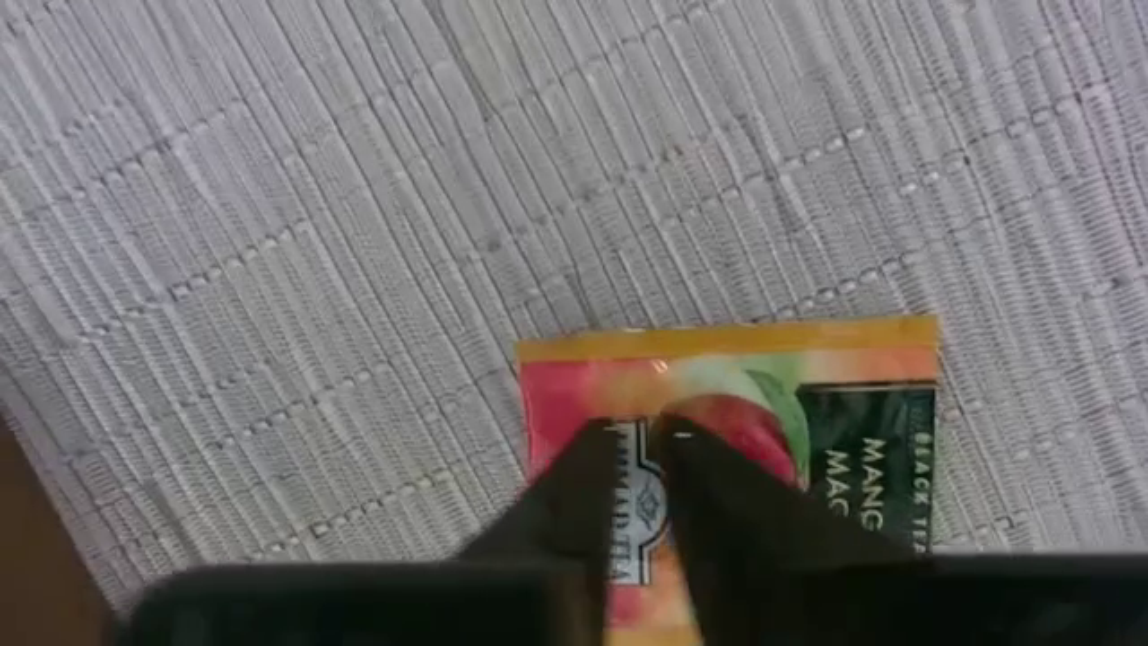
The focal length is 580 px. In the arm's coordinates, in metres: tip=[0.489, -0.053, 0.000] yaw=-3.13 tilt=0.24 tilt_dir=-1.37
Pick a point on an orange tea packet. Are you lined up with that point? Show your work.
Orange tea packet: at (754, 440)
Spot straight below the gripper: (632, 430)
Offset right in the image ≈ 0.021 m
Offset up in the image ≈ 0.000 m
Image right, in the arm's axes = (cos(yaw), sin(yaw)) = (cos(-3.13), sin(-3.13)) = (-1.000, -0.012)
Image up, in the arm's axes = (-sin(yaw), cos(yaw)) = (0.012, -1.000)
Move = offset right × image right + offset up × image up = 0.021 × (-1.000, -0.012) + 0.000 × (0.012, -1.000) = (-0.021, 0.000) m
Goal = tip + move = (0.489, -0.053) + (-0.021, 0.000) = (0.468, -0.053) m
Length of the move = √((-0.021)² + 0.000²) = 0.021 m
Lined up (within 0.02 m)? 0.021 ≥ 0.02, so no
